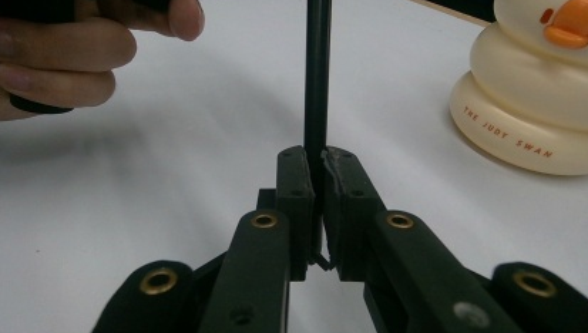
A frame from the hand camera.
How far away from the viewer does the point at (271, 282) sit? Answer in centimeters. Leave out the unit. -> 5.3
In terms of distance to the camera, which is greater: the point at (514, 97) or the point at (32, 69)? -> point at (514, 97)
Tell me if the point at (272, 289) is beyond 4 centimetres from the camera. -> Yep.
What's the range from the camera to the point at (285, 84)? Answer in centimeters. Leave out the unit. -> 24.7
